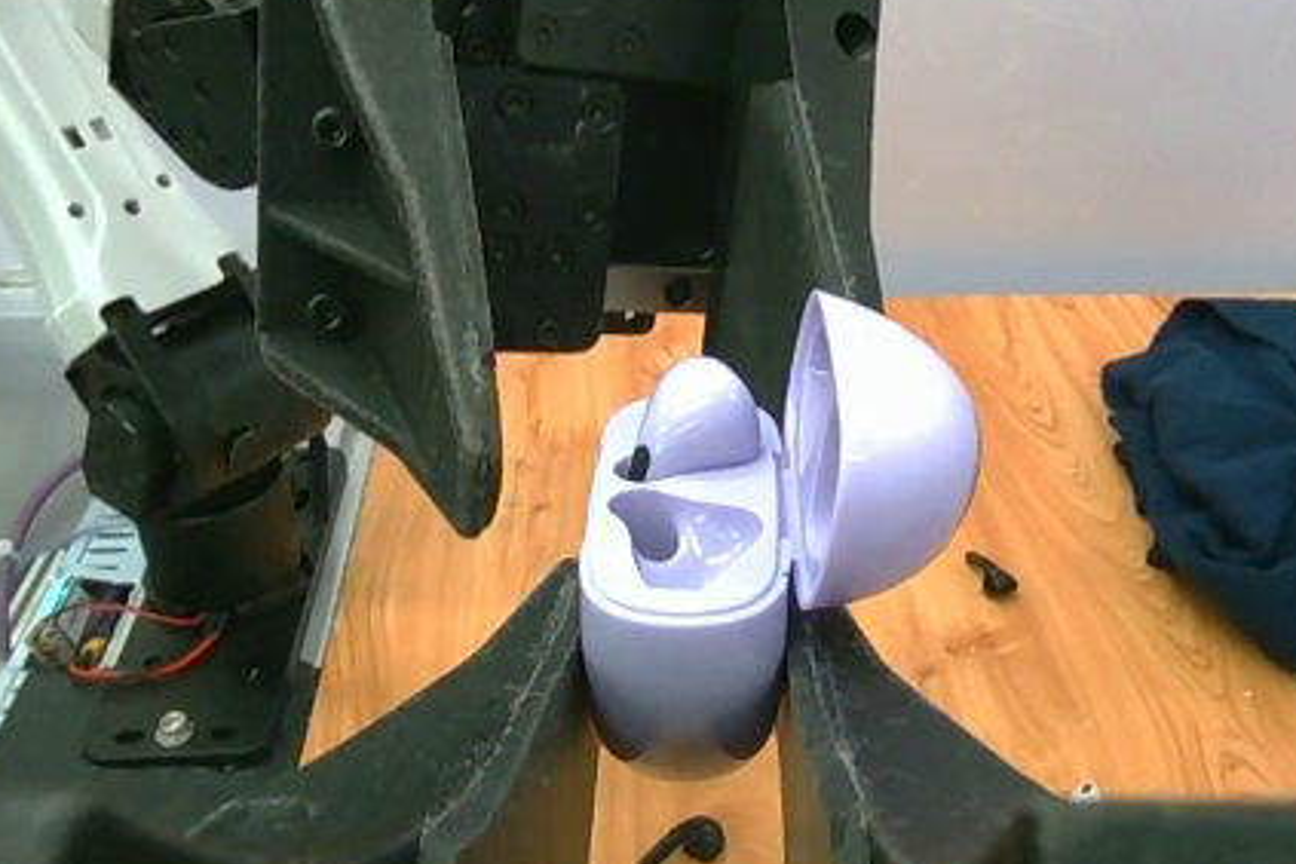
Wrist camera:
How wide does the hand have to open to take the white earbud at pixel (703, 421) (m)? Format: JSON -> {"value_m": 0.013}
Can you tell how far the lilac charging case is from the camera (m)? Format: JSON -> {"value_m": 0.108}
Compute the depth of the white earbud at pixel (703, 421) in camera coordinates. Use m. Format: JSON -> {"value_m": 0.128}
